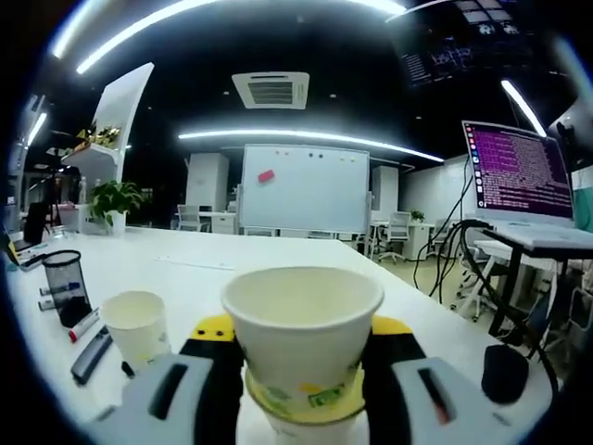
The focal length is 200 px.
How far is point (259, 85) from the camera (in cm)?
204.1
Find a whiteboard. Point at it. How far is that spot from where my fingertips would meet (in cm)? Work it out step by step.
Where the fingertips would meet: at (321, 302), depth ≈ 12.8 cm
Whiteboard: at (318, 187), depth ≈ 131.7 cm
Forward = object depth − fingertip depth = 131.7 − 12.8 = 118.9 cm
Right of the fingertips ≈ 7.7 cm
Down from the fingertips ≈ -29.5 cm
Total distance = √(forward² + right² + down²) = √(118.9² + 7.7² + (-29.5)²) = 122.7 cm
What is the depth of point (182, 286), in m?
0.337
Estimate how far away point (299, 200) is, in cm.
131.9
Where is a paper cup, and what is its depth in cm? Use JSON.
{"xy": [291, 340], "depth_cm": 5.6}
